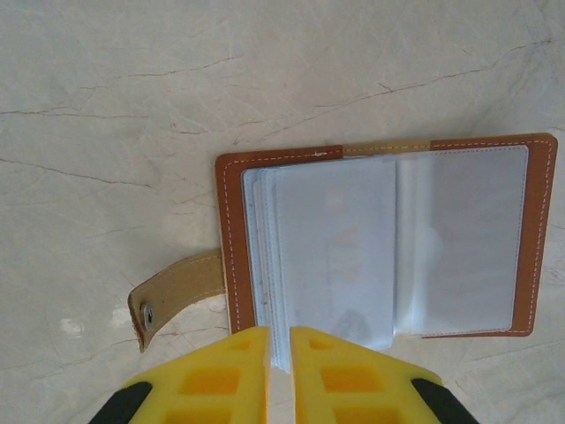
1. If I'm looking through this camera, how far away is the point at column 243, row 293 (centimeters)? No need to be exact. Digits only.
15
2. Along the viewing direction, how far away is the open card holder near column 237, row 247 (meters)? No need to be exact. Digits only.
0.15
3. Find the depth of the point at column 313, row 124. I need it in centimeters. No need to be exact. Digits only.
15
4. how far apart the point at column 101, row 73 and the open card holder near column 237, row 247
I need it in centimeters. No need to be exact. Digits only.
8
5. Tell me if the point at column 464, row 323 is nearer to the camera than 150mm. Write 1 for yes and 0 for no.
0
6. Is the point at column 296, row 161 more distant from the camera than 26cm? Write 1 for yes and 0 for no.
0
